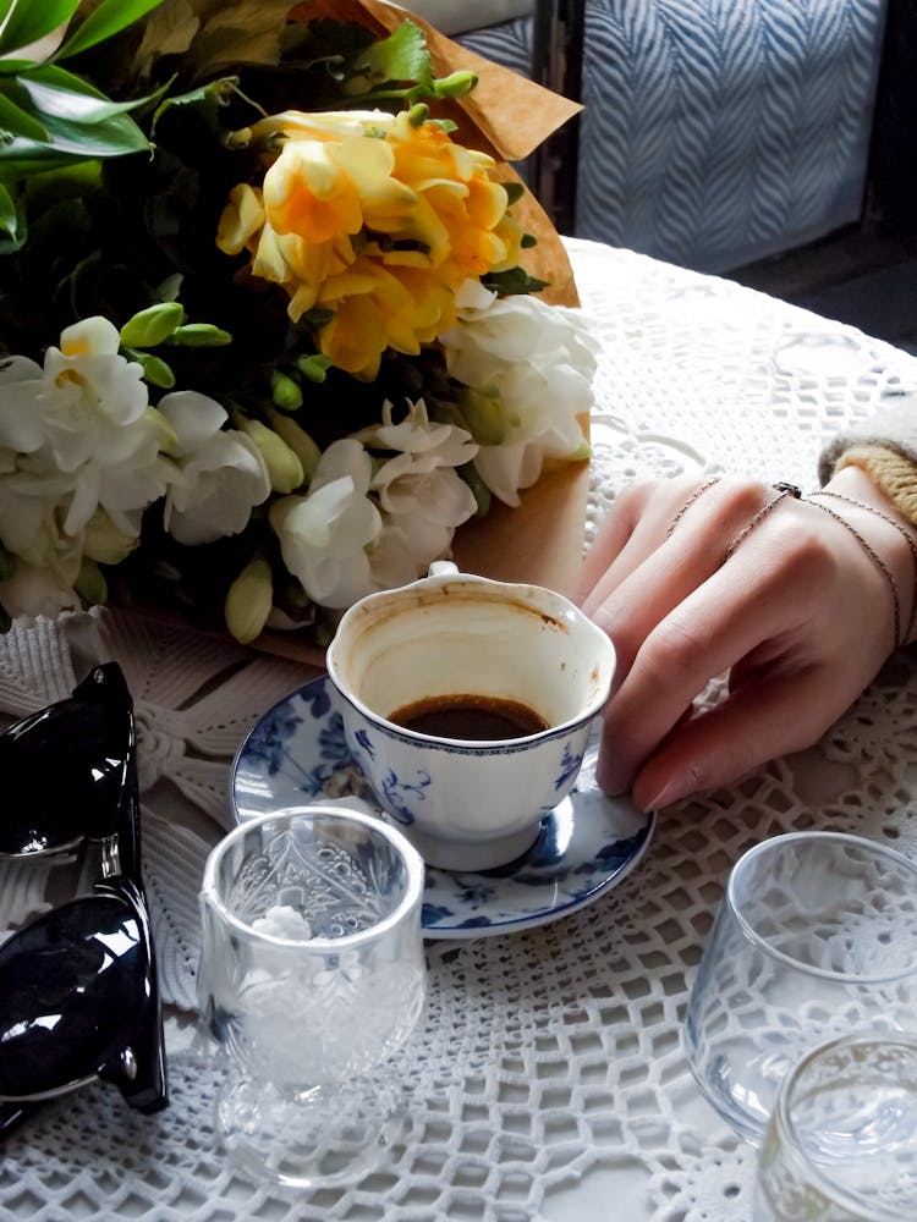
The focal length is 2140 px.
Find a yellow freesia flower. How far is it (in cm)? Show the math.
Location: (368, 226)
Endpoints: (239, 185), (512, 265)
Size in the image = sqrt((512 - 239)^2 + (265 - 185)^2) = 284 px
Real size ≈ 8.2 cm
Depth = focal length * real size / size in the image = 2140 * 8.2 / 284 = 61.8 cm
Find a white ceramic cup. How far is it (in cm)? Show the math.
Location: (482, 665)
Endpoints: (452, 565), (482, 868)
Size in the image = sqrt((482 - 452)^2 + (868 - 565)^2) = 304 px
Real size ≈ 8.6 cm
Depth = focal length * real size / size in the image = 2140 * 8.6 / 304 = 60.5 cm
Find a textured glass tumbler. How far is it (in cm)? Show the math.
Location: (312, 986)
Endpoints: (308, 1184), (316, 807)
Size in the image = sqrt((316 - 308)^2 + (1184 - 807)^2) = 377 px
Real size ≈ 9.0 cm
Depth = focal length * real size / size in the image = 2140 * 9.0 / 377 = 51.1 cm
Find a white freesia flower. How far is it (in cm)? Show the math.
Location: (522, 381)
Endpoints: (508, 298), (539, 474)
Size in the image = sqrt((539 - 508)^2 + (474 - 298)^2) = 179 px
Real size ≈ 5.7 cm
Depth = focal length * real size / size in the image = 2140 * 5.7 / 179 = 68.1 cm
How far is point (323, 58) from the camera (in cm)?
67.4
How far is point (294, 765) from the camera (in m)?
0.617
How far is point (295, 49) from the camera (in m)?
0.679
